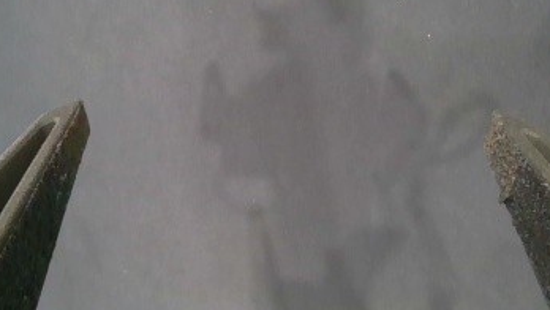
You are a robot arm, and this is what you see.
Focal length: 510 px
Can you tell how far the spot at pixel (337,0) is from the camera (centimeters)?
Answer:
The spot at pixel (337,0) sits about 29.5 cm away.
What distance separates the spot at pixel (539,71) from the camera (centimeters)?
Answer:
Depth: 30.1 cm.
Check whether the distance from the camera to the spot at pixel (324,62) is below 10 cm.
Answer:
no
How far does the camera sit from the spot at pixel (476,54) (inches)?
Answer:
Close to 11.8 in.
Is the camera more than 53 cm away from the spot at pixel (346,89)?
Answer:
no
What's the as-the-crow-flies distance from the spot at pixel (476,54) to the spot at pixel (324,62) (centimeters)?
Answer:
Around 8.6 cm.
